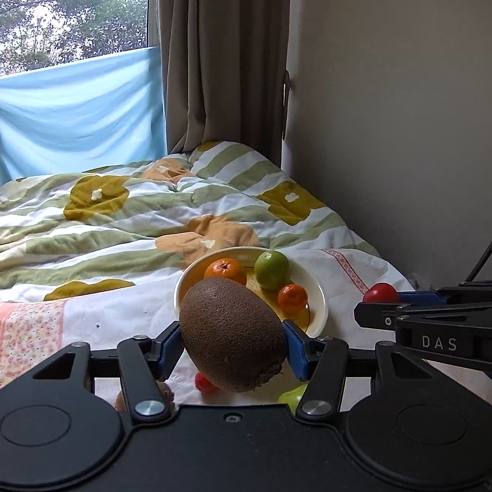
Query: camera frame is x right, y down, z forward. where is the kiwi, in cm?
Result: (0.0, 3.4, 12.1)
